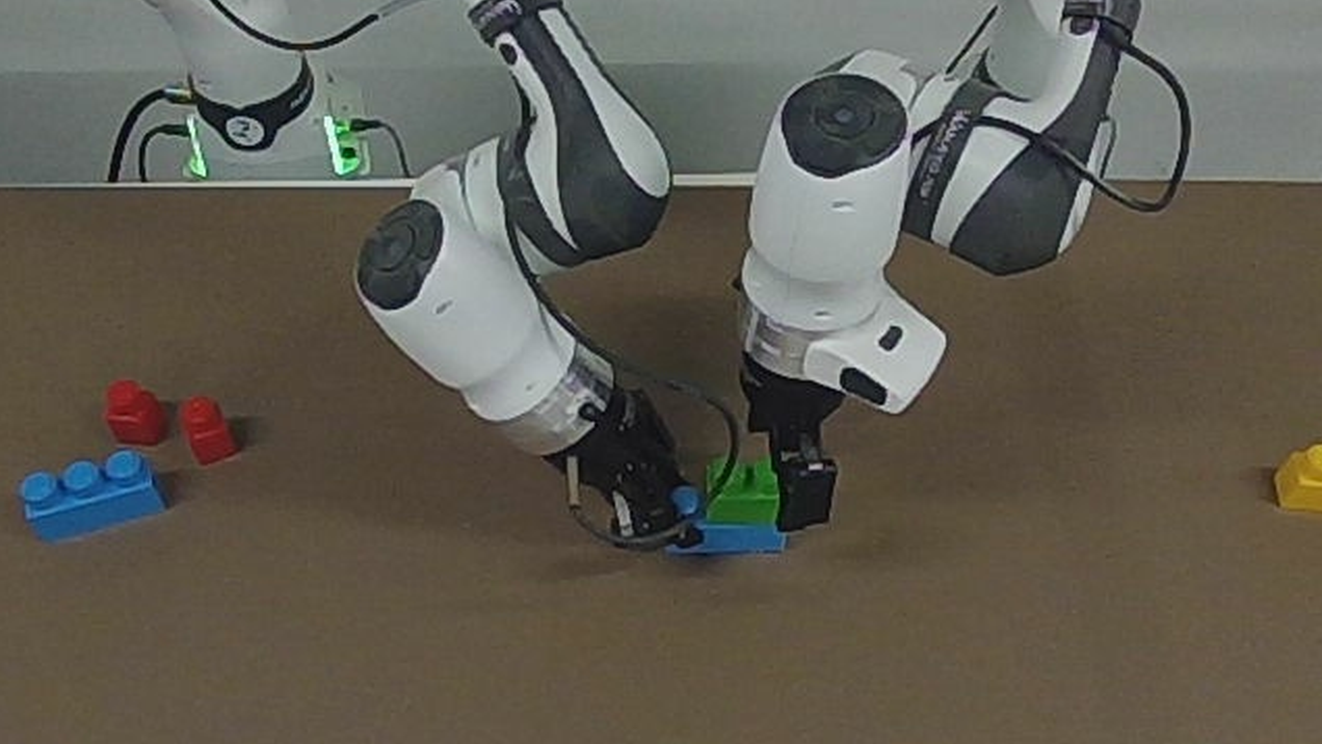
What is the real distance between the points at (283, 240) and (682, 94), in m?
0.924
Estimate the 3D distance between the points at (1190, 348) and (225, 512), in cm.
83.6
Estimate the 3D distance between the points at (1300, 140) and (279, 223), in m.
1.703
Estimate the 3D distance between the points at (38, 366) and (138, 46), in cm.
92.0
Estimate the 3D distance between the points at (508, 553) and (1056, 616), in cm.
42.7
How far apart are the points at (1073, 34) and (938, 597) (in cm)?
43.6
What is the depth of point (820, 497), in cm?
86.5
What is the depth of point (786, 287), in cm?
75.2
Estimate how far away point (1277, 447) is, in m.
1.065
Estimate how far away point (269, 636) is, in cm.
95.9
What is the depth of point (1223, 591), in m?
0.990
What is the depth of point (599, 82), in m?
0.798
